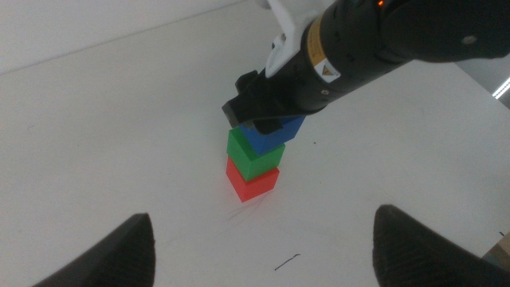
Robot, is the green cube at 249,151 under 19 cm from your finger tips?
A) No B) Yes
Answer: A) No
